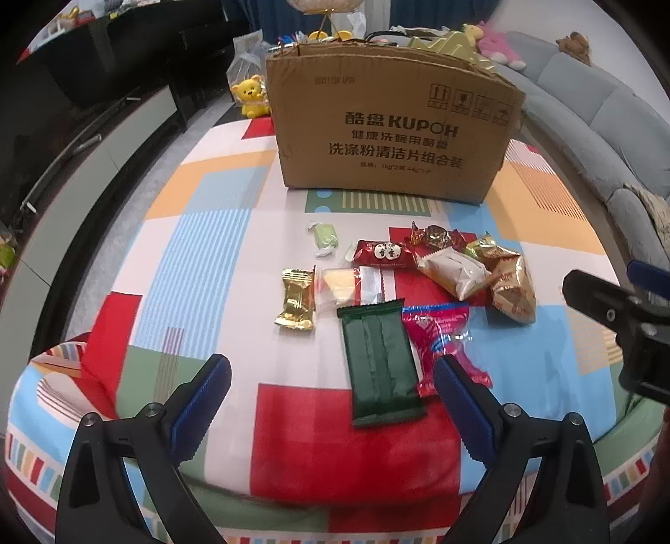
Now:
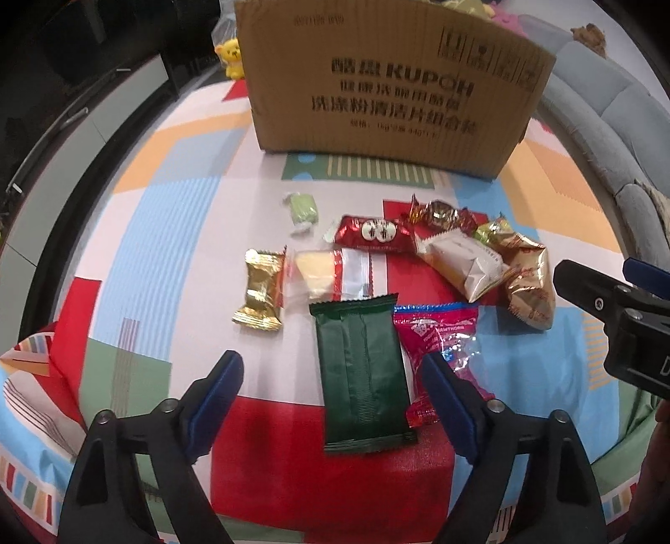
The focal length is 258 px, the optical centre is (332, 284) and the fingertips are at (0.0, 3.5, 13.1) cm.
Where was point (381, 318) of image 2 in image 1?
[392, 318]
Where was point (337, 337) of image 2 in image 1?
[360, 333]
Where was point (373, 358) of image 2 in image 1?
[388, 349]
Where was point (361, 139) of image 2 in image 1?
[369, 177]
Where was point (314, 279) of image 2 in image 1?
[339, 290]
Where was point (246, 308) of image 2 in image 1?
[285, 313]
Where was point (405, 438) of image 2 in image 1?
[417, 412]
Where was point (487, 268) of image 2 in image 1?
[473, 274]
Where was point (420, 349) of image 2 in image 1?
[424, 339]
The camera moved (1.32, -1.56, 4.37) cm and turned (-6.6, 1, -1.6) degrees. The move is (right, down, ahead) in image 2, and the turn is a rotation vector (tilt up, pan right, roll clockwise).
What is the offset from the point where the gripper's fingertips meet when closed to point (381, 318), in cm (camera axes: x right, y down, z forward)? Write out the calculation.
Same point in image 1: (392, 318)
Lens distortion: small
Corrected for the turn = (392, 318) rotated by (6.6, -1, 1.6) degrees = (386, 290)
Disparity in y = 290 - 318 = -28 px
Pixels from centre = 290 - 284 = 6 px
Depth = (focal length * move down - pixels from centre * move ahead) / disparity = (258 * (-1.56) - 6 * 4.37) / (-28) = (-402.48 - 26.22) / (-28) = -428.7 / (-28) = 15.3 cm
Right of the camera = (x - centre x) * depth / focal length = (381 - 332) * 15.3 / 258 = 2.9 cm
Down from the camera = (y - centre y) * depth / focal length = (318 - 284) * 15.3 / 258 = 2.0 cm
Offset = (right, down, depth) - fingertips = (2.9, 2.0, 15.3) - (0.0, 3.5, 13.1) = (2.9, -1.5, 2.2) cm
Between the fingers? no
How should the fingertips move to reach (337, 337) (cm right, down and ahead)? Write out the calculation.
Same point in image 1: (360, 333)
Lens distortion: small
Corrected for the turn = (360, 333) rotated by (6.6, -1, 1.6) degrees = (354, 303)
Disparity in y = 303 - 337 = -34 px
Pixels from centre = 303 - 284 = 19 px
Depth = (focal length * move down - pixels from centre * move ahead) / disparity = (258 * (-1.56) - 19 * 4.37) / (-34) = (-402.48 - 83.03) / (-34) = -485.51 / (-34) = 14.3 cm
Right of the camera = (x - centre x) * depth / focal length = (337 - 332) * 14.3 / 258 = 0.3 cm
Down from the camera = (y - centre y) * depth / focal length = (337 - 284) * 14.3 / 258 = 2.9 cm
Offset = (right, down, depth) - fingertips = (0.3, 2.9, 14.3) - (0.0, 3.5, 13.1) = (0.3, -0.6, 1.2) cm
Between the fingers? maybe
